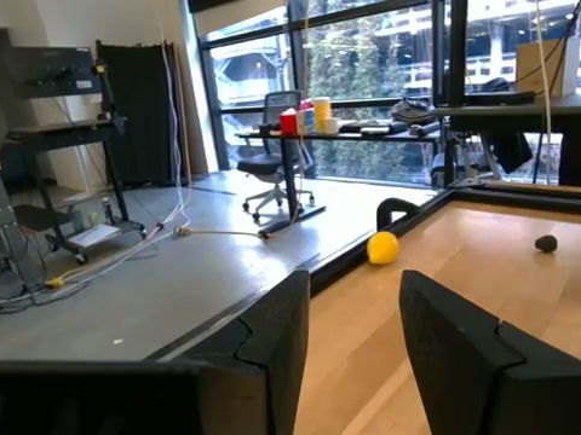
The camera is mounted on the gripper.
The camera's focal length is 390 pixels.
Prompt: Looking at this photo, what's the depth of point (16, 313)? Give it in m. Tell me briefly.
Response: The z-distance from the camera to point (16, 313) is 2.028 m.

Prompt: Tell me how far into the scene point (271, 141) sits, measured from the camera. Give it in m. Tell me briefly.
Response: The estimated depth of point (271, 141) from the camera is 3.001 m.

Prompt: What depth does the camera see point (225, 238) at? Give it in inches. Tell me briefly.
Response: Looking through the camera, point (225, 238) is about 105.2 in away.

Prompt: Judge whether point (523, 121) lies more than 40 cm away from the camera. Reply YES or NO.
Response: YES.

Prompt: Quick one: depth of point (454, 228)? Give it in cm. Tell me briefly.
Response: Relative to the camera, point (454, 228) sits at a depth of 60.7 cm.

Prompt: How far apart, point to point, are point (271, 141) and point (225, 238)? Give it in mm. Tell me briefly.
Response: The vector from point (271, 141) to point (225, 238) has a length of 840 mm.

